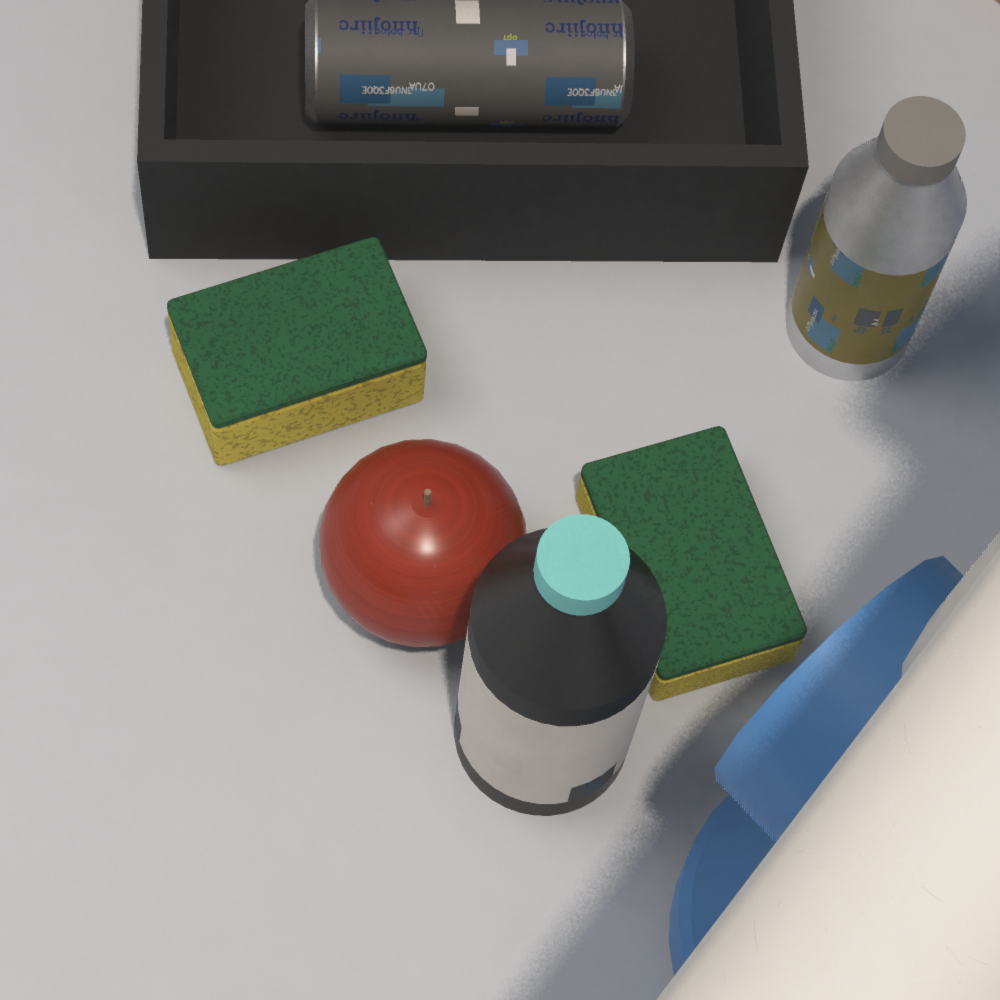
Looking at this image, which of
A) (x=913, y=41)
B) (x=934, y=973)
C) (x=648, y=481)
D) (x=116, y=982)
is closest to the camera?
(x=934, y=973)

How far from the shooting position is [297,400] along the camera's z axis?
38.65 inches

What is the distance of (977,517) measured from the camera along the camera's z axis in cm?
102.2

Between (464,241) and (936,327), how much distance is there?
19.8 cm

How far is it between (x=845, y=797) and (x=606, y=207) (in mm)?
510

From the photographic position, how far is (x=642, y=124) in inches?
42.70

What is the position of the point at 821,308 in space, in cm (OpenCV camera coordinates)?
(12.7, -7.5, 100.6)

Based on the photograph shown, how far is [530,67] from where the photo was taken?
1036 mm

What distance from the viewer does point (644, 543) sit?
0.97 meters

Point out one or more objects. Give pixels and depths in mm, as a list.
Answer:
- sponge [699,557]: 975 mm

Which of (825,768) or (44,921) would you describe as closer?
(825,768)

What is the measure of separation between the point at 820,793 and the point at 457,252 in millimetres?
525

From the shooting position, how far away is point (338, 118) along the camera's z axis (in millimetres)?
1049

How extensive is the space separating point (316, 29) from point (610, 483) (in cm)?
22.2

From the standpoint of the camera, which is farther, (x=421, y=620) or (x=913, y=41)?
(x=913, y=41)

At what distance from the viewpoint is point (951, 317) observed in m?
1.06

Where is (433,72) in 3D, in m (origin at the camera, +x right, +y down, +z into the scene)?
(-0.027, -0.173, 1.034)

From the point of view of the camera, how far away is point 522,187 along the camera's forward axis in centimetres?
100.4
